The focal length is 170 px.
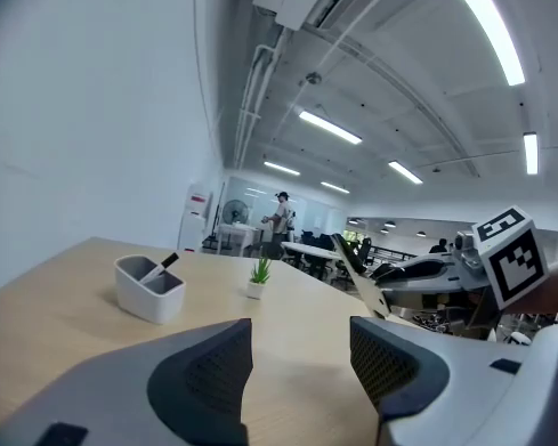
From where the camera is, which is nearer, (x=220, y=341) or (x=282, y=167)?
(x=220, y=341)

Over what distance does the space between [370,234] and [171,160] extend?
5.388m

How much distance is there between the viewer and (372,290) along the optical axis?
0.600ft

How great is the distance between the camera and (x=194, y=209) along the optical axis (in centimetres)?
243.3

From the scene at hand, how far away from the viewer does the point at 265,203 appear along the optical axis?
522.1 centimetres

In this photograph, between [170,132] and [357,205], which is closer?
[170,132]

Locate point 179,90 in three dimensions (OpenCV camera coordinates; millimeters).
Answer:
(-821, -1055, 1131)

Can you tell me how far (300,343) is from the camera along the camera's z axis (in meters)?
0.293

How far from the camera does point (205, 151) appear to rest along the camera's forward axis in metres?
2.757

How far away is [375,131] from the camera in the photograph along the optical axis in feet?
11.166

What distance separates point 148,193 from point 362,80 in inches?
133.63

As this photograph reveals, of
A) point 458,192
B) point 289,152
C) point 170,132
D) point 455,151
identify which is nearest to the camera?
point 170,132

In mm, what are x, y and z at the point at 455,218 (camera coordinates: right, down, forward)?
(4549, -188, 3116)

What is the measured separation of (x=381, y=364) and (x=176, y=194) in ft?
7.441

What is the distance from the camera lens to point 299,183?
5.337 metres

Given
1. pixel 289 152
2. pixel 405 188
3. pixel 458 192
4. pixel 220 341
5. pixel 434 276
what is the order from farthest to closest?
1. pixel 289 152
2. pixel 405 188
3. pixel 458 192
4. pixel 434 276
5. pixel 220 341

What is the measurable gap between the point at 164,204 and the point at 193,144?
90.1cm

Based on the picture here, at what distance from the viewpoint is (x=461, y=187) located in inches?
121.18

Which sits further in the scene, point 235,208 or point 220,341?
point 235,208

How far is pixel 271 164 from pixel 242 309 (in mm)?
5349

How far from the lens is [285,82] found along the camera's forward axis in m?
2.868

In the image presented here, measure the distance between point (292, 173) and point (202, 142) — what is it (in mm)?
3423

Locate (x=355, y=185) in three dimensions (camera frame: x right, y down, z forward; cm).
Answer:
(253.0, -129.6, 535.5)
